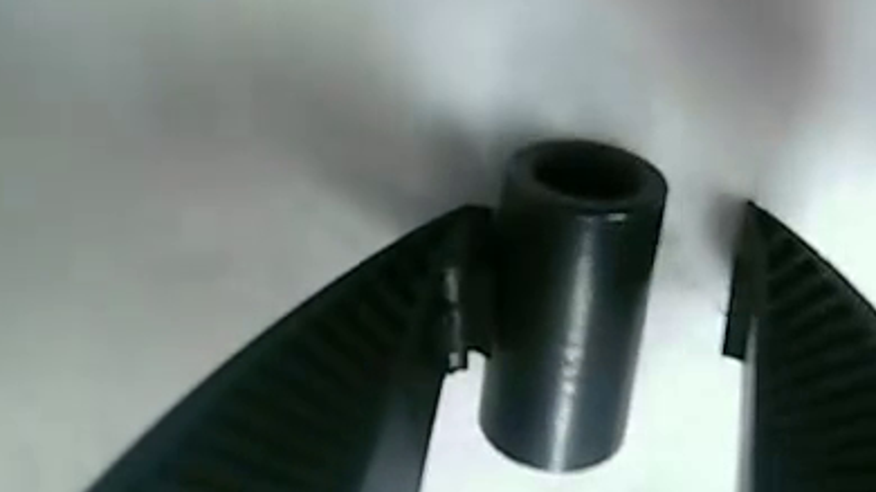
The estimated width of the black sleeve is 2 centimetres.
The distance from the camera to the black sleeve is 12 centimetres.
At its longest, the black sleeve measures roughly 4 centimetres.
